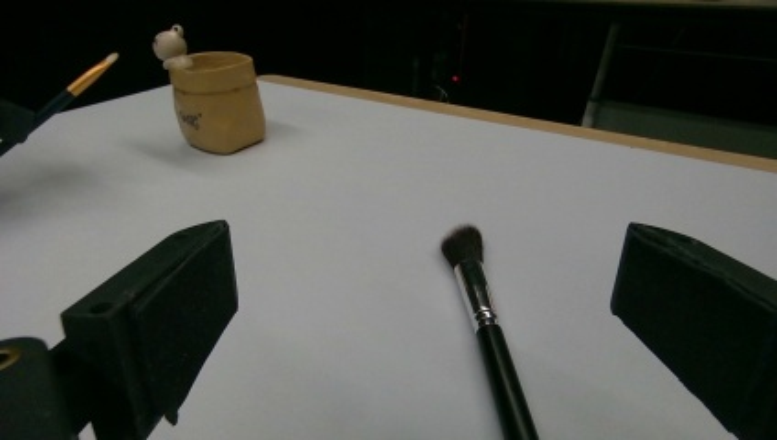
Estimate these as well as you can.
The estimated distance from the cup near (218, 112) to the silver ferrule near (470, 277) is 27 centimetres.
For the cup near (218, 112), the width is 8 centimetres.
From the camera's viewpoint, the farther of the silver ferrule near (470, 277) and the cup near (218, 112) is the cup.
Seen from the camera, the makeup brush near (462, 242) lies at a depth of 22 centimetres.
